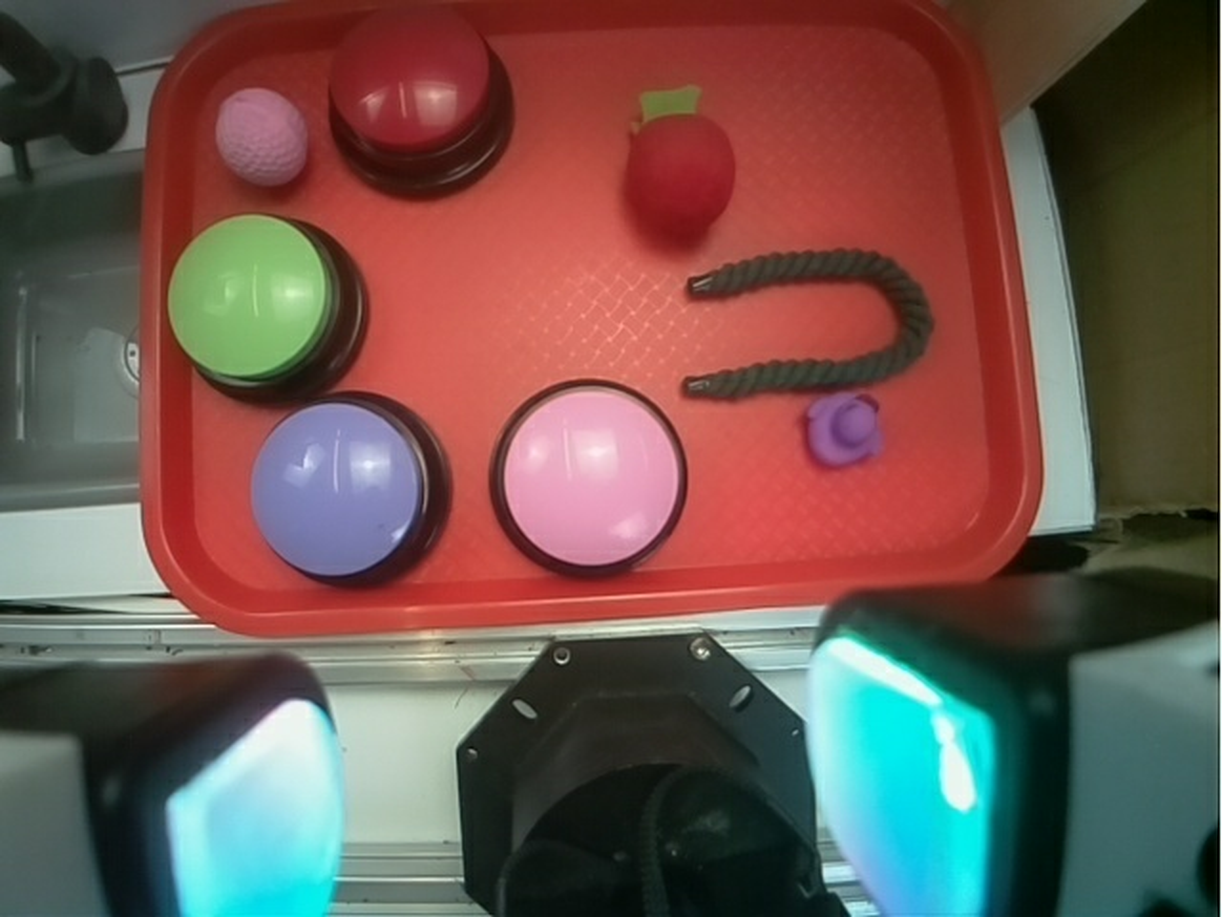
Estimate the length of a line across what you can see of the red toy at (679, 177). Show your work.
True size ≈ 7.4 cm
Opposite edges: (667, 246), (695, 88)
Apparent size = √((695 - 667)² + (246 - 88)²) = 160 px
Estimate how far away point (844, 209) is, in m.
0.29
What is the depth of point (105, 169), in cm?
30.2
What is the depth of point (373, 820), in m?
0.29
